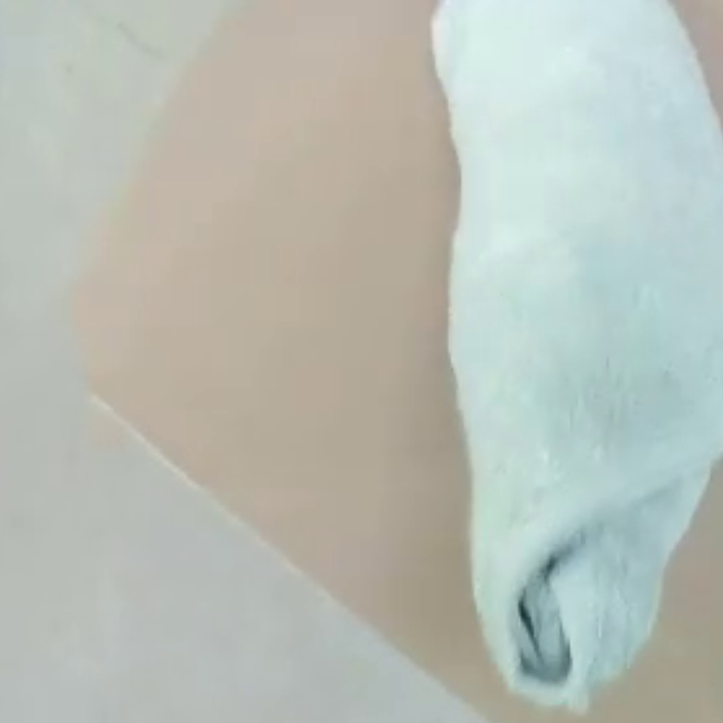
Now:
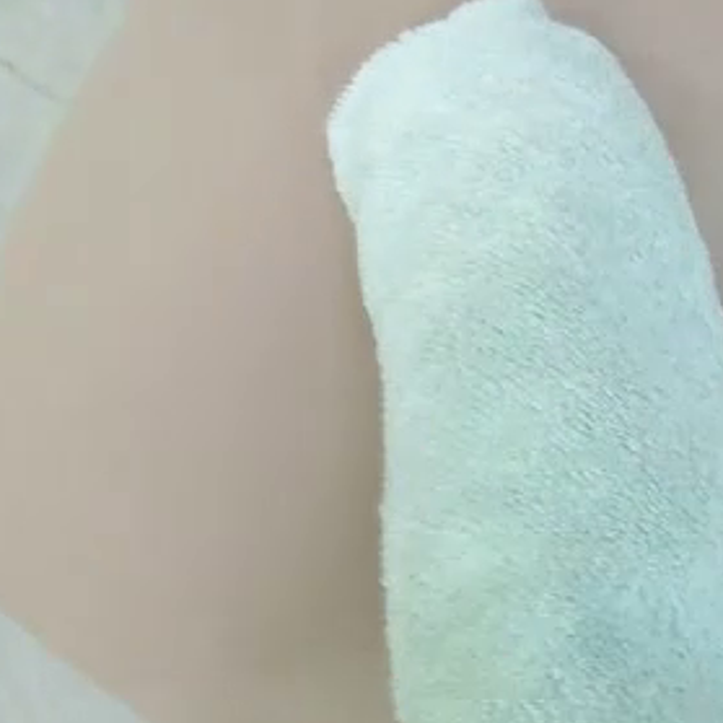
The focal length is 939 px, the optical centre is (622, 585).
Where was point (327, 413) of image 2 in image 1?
[410, 254]
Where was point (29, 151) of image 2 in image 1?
[139, 115]
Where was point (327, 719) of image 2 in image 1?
[385, 519]
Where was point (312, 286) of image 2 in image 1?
[405, 154]
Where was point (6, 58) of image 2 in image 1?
[121, 28]
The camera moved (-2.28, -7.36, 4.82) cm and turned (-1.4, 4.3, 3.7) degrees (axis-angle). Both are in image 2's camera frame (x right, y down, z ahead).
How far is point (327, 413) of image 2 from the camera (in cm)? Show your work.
Match in image 1: (410, 254)
Lens distortion: too large to triangulate
Depth by eye ≈ 27.2 cm
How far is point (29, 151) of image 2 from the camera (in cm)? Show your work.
Match in image 1: (139, 115)
Lens distortion: too large to triangulate
Depth by eye ≈ 101.6 cm
